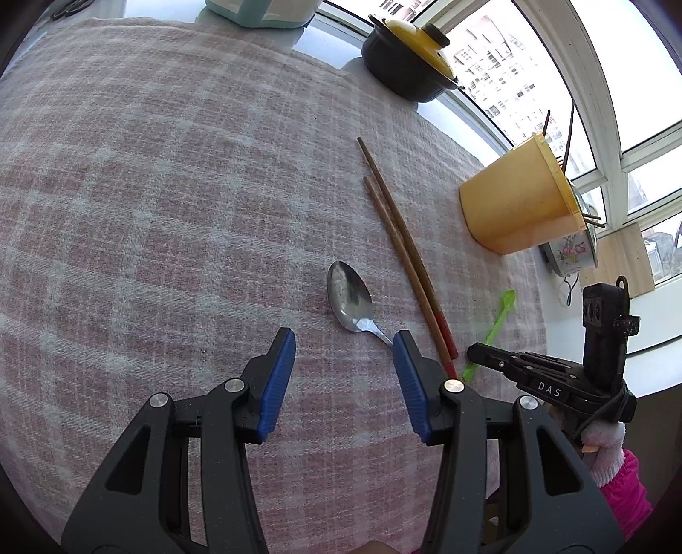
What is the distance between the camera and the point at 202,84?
153mm

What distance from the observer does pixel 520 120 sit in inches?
125.34

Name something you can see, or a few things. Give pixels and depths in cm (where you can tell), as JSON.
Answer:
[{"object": "yellow holder", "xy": [516, 200], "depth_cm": 23.7}, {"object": "green plastic spoon", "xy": [499, 318], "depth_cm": 28.5}, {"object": "pink sleeve", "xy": [622, 486]}, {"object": "metal spoon", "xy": [350, 294], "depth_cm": 16.7}, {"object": "flowered dish", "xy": [571, 252]}, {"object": "dark pot", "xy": [405, 56], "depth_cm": 25.6}]

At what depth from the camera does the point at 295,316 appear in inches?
5.92

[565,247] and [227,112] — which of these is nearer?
[227,112]

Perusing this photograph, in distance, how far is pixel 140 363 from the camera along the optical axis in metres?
0.095

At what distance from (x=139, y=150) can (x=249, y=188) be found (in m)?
0.084

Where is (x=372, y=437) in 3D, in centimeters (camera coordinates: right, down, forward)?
(2.1, 11.4, 15.1)

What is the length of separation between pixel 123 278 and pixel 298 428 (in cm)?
12.7

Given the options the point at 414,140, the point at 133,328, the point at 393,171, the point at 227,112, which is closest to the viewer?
the point at 133,328

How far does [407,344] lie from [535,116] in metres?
5.112

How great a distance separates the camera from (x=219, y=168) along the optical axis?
5.82 inches

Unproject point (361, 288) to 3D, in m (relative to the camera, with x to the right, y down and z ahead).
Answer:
(0.013, 0.013, 0.174)

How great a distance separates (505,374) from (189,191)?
275 millimetres

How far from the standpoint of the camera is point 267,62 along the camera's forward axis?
0.201 metres

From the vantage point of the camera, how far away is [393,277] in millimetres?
202

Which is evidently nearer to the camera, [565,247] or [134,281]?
[134,281]

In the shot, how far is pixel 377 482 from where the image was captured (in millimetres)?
141
